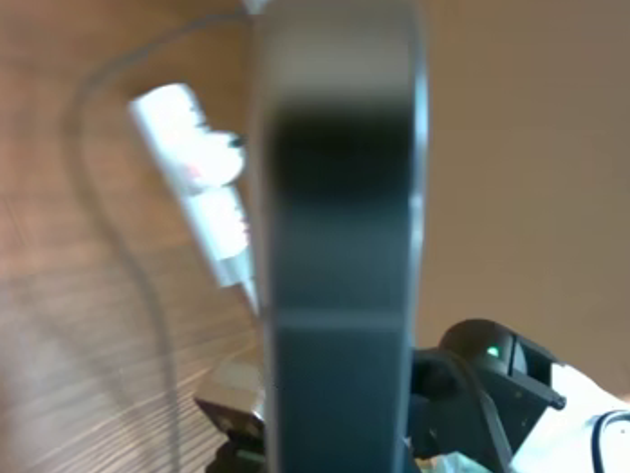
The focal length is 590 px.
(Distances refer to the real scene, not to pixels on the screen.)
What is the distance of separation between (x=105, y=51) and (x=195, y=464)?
37.3 cm

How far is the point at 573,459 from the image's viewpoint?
0.973 ft

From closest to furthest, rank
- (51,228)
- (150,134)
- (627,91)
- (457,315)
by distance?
(51,228)
(150,134)
(627,91)
(457,315)

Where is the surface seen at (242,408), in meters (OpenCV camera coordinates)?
(-0.031, 0.075, 0.256)

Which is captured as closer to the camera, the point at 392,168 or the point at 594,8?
the point at 392,168

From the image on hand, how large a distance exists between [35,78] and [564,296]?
0.722 m

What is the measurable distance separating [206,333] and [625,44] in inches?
26.22

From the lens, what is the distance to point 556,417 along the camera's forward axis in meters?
0.297

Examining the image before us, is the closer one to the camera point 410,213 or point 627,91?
point 410,213

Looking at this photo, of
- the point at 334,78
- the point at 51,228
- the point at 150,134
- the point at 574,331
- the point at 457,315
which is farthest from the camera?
the point at 457,315

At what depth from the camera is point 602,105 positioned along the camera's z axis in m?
0.791

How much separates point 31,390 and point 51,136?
0.193m

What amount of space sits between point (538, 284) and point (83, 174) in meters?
0.650

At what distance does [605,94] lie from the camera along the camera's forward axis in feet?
2.585

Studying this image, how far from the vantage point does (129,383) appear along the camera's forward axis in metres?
0.456

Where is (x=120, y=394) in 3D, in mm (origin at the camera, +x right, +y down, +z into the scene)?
(-146, 119, 445)

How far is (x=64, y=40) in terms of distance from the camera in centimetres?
50.3

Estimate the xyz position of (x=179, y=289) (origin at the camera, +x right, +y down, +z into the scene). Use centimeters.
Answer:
(-12.2, 4.9, 53.8)

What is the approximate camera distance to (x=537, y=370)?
1.069 ft

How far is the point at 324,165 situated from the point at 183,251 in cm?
52.5

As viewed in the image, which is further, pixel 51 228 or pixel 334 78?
pixel 51 228

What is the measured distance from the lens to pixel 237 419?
273 millimetres

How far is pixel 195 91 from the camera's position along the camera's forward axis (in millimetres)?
656
